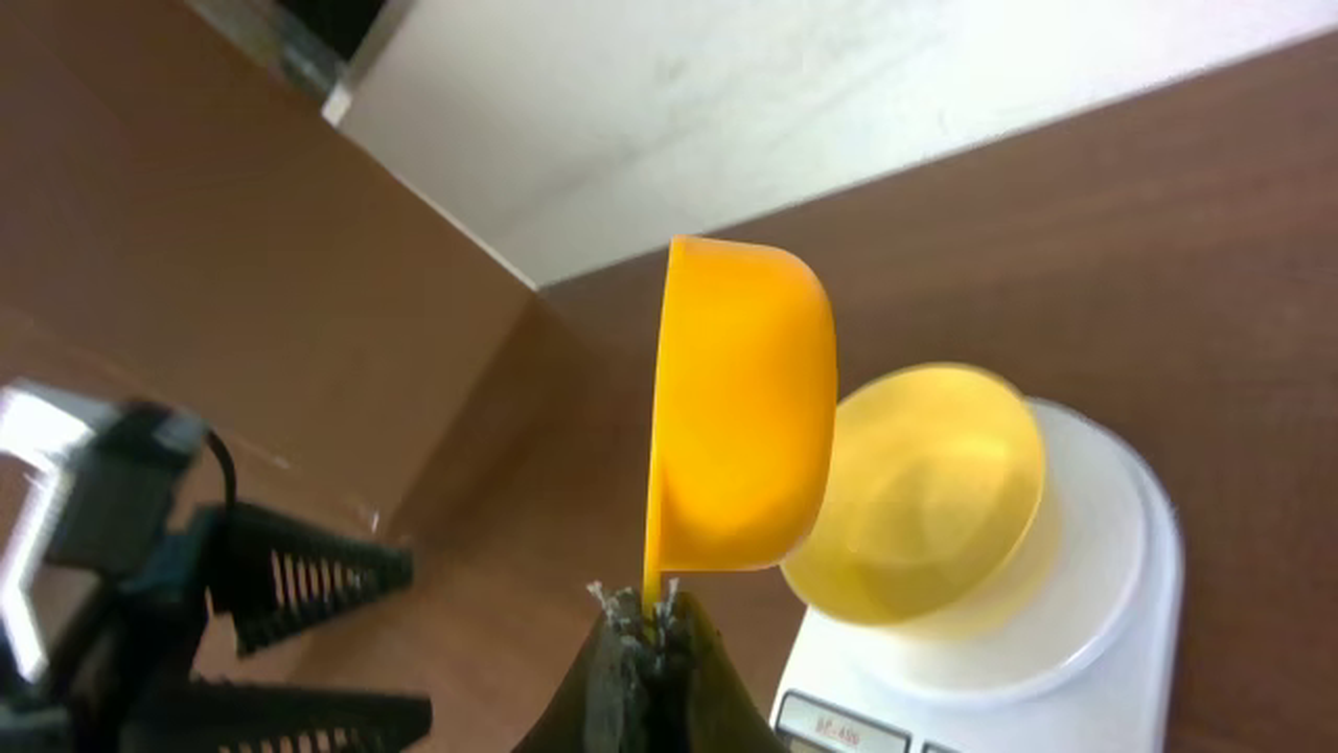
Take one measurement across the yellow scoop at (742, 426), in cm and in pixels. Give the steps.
Real size ~ 5.2 cm
Endpoints: (731, 570), (757, 247)
Apparent size = sqrt((757 - 731)**2 + (570 - 247)**2) = 324 px
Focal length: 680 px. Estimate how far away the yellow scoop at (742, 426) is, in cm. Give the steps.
Distance from the camera = focal length * real size / apparent size = 680 * 5.2 / 324 = 10.9 cm
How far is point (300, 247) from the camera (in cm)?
87.7
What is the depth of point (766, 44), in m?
0.534
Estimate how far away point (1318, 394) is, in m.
0.271
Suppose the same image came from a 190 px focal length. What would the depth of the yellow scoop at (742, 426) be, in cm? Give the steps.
Distance from the camera = focal length * real size / apparent size = 190 * 5.2 / 324 = 3.0 cm
